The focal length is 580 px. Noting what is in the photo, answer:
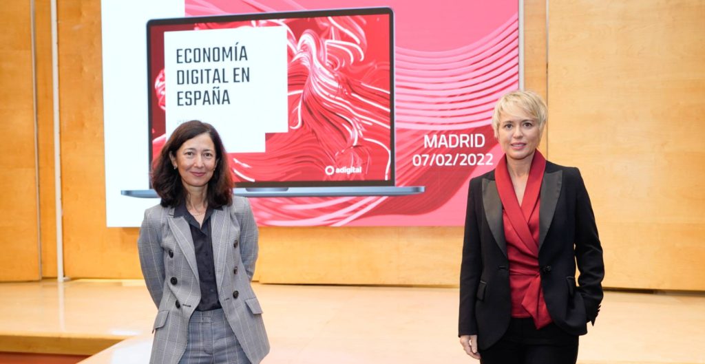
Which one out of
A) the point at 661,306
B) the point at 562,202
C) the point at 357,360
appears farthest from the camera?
the point at 661,306

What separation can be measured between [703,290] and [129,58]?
4.73 meters

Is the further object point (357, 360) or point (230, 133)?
point (230, 133)

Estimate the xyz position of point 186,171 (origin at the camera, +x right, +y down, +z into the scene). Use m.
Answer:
(-0.49, -0.03, 1.69)

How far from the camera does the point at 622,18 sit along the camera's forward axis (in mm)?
4133

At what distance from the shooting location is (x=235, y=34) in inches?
175

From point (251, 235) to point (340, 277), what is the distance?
9.51 feet

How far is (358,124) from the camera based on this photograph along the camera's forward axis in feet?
14.6

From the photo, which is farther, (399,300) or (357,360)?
(399,300)

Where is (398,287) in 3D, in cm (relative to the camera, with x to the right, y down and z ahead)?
(37, 84, 461)

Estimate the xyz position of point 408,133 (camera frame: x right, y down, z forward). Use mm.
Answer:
(434, -373, 4449)

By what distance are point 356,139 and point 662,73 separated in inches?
88.4

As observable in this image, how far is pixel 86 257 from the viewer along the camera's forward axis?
5.04 metres

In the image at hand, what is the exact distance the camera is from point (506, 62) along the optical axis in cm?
432

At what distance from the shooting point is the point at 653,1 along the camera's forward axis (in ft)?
13.5

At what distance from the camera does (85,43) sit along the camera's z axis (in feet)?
16.2

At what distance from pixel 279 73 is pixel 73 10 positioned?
2.00m

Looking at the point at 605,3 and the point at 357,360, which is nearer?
the point at 357,360

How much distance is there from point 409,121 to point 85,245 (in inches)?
119

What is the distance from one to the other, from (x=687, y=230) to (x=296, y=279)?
2939 millimetres

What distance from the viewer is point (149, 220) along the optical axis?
1689mm

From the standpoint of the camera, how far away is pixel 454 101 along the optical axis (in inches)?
173

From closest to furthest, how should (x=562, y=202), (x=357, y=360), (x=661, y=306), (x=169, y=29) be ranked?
(x=562, y=202)
(x=357, y=360)
(x=661, y=306)
(x=169, y=29)
